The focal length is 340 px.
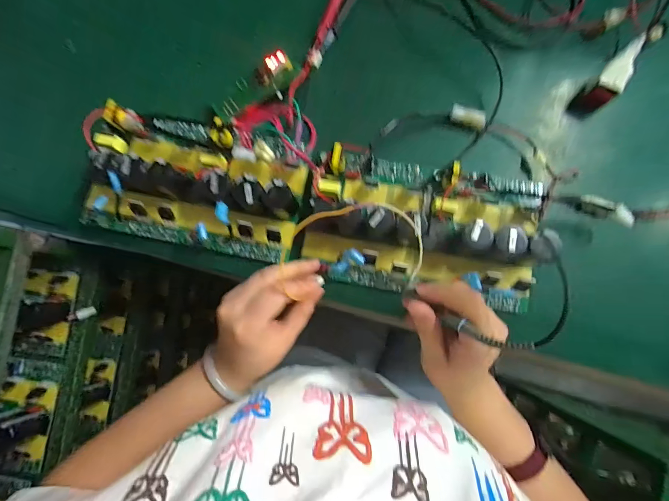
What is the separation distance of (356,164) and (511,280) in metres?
0.202

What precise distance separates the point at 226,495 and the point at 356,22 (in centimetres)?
46.1

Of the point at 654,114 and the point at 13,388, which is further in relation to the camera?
the point at 13,388

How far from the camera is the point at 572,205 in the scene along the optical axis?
369mm

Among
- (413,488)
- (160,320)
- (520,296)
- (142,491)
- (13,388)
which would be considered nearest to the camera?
(142,491)

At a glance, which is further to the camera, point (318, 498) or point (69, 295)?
point (69, 295)

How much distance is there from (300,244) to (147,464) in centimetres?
22.9

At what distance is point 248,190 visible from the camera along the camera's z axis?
0.330 meters

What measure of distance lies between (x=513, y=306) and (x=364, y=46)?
1.101ft

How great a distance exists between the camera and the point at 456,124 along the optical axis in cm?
37.5

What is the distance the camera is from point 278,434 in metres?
0.242

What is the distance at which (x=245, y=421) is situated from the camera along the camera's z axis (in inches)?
9.95

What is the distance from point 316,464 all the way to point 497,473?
140mm

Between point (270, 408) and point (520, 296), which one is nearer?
point (270, 408)

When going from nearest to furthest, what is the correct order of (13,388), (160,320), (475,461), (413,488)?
(413,488) < (475,461) < (13,388) < (160,320)

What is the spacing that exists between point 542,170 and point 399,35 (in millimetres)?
224

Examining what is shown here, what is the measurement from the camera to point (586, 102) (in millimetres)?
358

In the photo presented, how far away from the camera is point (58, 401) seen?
461 millimetres

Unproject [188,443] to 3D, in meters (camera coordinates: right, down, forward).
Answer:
(-0.103, 0.137, 0.239)

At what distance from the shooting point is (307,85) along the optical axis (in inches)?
15.77

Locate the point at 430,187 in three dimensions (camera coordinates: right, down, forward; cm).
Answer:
(10.3, -6.8, 36.3)

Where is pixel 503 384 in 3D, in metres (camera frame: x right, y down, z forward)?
(0.437, 0.346, 0.873)

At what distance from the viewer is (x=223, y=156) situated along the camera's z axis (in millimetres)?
377
